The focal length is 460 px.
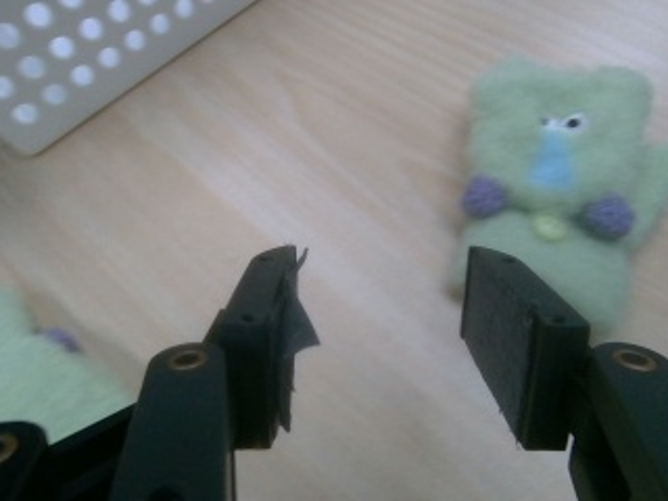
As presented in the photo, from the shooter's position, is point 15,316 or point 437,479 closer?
point 437,479

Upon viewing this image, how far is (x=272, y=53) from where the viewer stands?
0.237 metres

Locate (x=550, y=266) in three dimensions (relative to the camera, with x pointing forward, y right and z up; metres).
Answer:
(0.158, 0.076, -0.006)

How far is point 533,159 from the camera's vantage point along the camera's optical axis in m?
0.175

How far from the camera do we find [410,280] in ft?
0.565

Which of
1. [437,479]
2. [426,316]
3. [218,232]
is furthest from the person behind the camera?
[218,232]

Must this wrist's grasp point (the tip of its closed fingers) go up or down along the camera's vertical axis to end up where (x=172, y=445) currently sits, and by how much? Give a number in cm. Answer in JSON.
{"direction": "down", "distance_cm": 1.6}

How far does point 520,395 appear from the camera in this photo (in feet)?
0.241

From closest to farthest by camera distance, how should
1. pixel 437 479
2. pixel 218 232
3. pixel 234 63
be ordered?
pixel 437 479
pixel 218 232
pixel 234 63

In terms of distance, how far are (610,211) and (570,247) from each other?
0.019 metres

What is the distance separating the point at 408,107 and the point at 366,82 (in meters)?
0.026

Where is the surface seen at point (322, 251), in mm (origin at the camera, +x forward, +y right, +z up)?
(182, -4, 0)

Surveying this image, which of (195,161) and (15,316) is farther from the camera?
(195,161)

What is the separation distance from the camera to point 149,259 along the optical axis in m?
0.187

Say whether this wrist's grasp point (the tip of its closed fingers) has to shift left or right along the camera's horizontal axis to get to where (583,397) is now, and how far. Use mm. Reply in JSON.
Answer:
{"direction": "right", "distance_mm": 28}

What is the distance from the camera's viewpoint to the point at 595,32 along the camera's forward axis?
0.225 m

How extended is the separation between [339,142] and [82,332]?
0.431 ft

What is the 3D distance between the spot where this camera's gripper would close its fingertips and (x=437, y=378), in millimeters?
62

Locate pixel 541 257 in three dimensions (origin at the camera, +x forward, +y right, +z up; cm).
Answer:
(15.9, 7.4, -0.3)

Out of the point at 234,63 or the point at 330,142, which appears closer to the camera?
the point at 330,142

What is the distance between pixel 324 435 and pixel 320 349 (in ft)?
0.095

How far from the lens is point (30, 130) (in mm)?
206

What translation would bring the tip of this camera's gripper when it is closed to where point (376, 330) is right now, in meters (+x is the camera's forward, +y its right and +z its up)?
(0.052, 0.005, -0.023)

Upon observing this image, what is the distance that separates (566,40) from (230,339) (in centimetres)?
23.4

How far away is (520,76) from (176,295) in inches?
6.82

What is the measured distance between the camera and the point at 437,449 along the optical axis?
0.473 ft

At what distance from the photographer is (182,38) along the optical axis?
23.2cm
